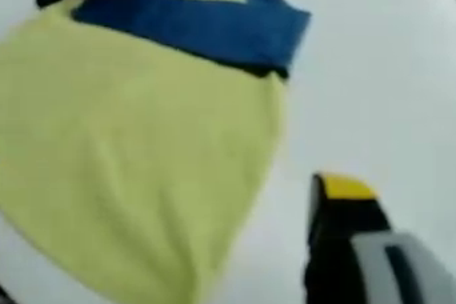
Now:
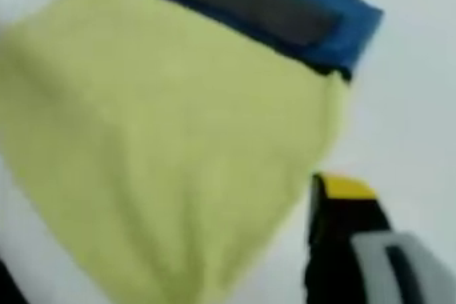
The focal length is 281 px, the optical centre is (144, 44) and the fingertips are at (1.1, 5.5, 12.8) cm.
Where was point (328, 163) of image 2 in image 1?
[281, 155]
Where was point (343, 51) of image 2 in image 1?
[278, 54]
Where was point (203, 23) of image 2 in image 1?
[144, 45]
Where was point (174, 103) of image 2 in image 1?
[130, 119]
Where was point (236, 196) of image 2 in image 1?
[205, 193]
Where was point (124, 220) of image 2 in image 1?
[109, 226]
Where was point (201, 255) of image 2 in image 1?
[187, 245]
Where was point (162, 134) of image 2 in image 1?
[126, 147]
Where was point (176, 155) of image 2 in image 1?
[143, 164]
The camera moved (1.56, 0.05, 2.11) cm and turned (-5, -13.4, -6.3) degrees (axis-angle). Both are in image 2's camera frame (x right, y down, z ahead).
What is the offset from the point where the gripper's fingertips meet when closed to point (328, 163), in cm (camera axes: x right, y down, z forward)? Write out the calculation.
Same point in image 1: (281, 155)
Lens distortion: too large to triangulate
Estimated depth ≈ 15.5 cm
Right of the camera ≈ 13.1 cm
Down from the camera ≈ 8.5 cm
Offset = (right, down, depth) - fingertips = (13.1, 8.5, 15.5) - (1.1, 5.5, 12.8) = (12.0, 3.0, 2.7) cm
Between the fingers? no
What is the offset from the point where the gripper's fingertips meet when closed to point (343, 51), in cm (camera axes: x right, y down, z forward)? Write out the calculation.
Same point in image 1: (278, 54)
Lens distortion: too large to triangulate
Estimated depth ≈ 21.7 cm
Right of the camera ≈ 18.7 cm
Down from the camera ≈ 0.7 cm
Offset = (right, down, depth) - fingertips = (18.7, 0.7, 21.7) - (1.1, 5.5, 12.8) = (17.6, -4.8, 8.9) cm
Between the fingers? no
